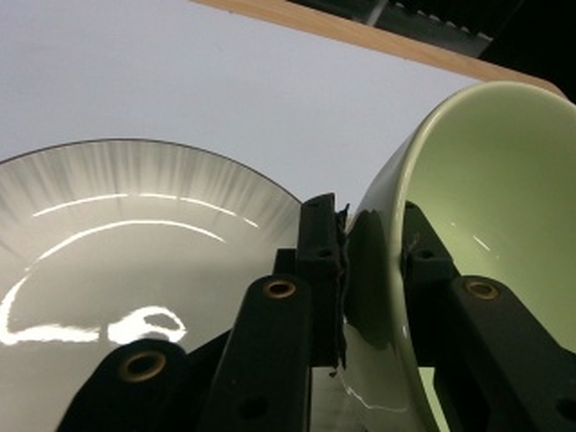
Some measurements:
The camera depth at the glossy plate near (x=103, y=236) is 0.187 m.
The camera depth at the bowl near (x=553, y=236) is 0.171 m.
The camera depth at the surface at (x=387, y=378) is 0.078 m.
The camera depth at the surface at (x=395, y=254) is 0.081 m.
The camera depth at the surface at (x=251, y=260) is 0.204 m.
The camera depth at the surface at (x=362, y=103) is 0.343 m.
From the bowl near (x=553, y=236) to the glossy plate near (x=103, y=236) it is 0.208 m.
Out of the surface at (x=202, y=33) and the surface at (x=458, y=200), the one further from the camera is the surface at (x=202, y=33).
